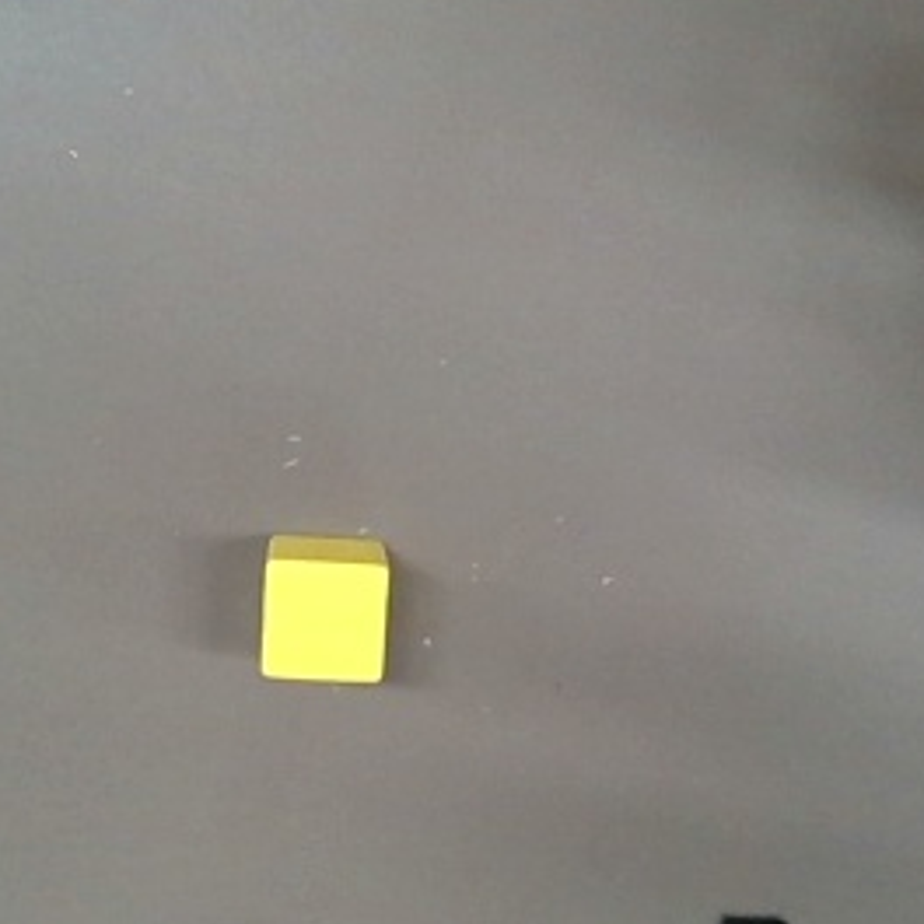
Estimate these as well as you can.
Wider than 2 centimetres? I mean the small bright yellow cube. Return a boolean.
True
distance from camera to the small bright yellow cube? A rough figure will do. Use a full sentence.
Along the camera's viewing axis, the small bright yellow cube is 55 centimetres out.
